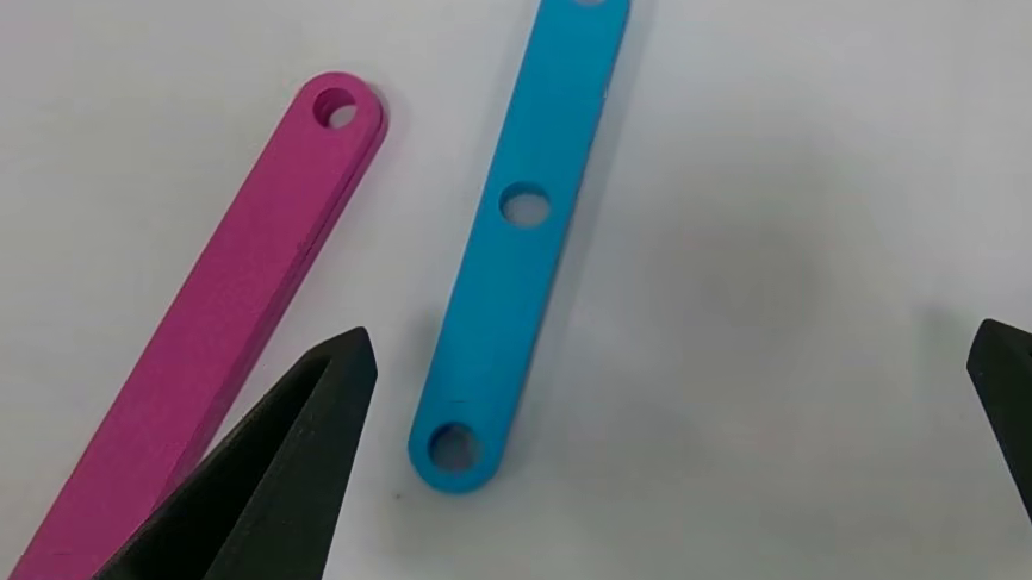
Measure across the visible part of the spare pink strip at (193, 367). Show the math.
True size ~ 2.0 cm
Endpoints: (149, 341), (239, 394)
Size in the image = sqrt((239 - 149)**2 + (394 - 341)**2) = 104 px
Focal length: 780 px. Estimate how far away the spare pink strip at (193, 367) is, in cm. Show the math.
Distance from the camera = focal length * true size / size in the image = 780 * 2.0 / 104 = 15.0 cm
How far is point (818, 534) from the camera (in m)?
0.153
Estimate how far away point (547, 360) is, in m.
0.160
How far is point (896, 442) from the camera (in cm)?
15.6
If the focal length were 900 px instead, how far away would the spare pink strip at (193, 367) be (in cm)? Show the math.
Distance from the camera = focal length * true size / size in the image = 900 * 2.0 / 104 = 17.3 cm
